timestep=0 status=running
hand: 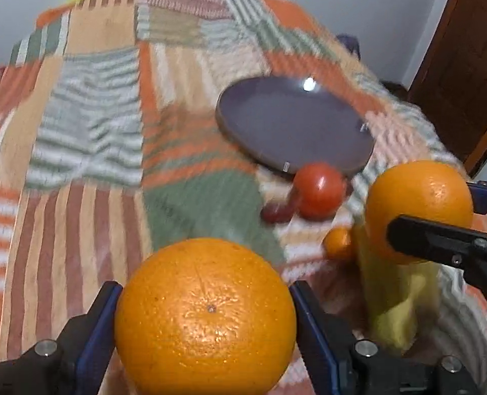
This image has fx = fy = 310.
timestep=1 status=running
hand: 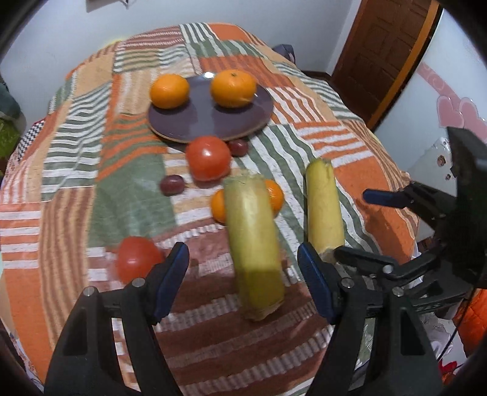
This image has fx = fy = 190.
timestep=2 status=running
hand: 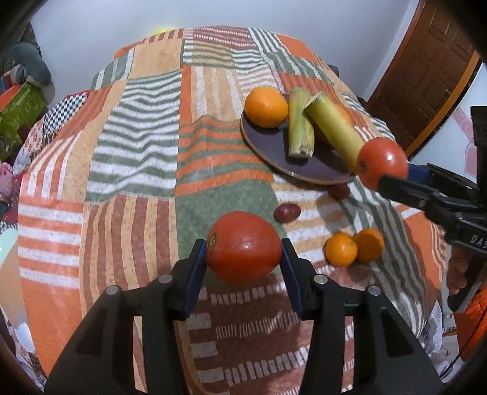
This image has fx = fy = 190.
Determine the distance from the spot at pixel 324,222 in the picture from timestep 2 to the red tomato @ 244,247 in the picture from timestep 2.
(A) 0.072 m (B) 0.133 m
B
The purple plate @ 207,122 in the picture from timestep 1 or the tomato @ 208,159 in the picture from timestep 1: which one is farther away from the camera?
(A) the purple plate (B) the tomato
A
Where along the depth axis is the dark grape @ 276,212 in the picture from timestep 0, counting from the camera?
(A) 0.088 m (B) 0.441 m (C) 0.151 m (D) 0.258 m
D
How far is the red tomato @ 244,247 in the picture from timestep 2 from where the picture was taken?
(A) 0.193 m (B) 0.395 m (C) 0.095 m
C
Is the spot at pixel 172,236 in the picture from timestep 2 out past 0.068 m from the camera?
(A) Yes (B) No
A
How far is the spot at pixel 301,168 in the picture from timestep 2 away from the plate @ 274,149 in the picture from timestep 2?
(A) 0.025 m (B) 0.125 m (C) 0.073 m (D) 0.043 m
D
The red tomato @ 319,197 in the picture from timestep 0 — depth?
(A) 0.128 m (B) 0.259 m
B
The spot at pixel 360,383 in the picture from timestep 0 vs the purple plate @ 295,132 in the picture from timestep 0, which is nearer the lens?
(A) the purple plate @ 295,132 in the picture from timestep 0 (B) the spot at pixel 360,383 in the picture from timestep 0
B
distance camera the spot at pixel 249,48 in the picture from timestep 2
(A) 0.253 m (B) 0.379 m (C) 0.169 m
B
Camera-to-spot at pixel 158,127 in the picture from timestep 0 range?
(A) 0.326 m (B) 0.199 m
A
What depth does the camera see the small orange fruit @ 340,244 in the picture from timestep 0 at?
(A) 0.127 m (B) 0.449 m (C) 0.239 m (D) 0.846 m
C
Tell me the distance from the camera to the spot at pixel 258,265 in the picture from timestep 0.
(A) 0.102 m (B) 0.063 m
A
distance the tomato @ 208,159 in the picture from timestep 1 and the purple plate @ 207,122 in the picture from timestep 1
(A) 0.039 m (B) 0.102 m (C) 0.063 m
B
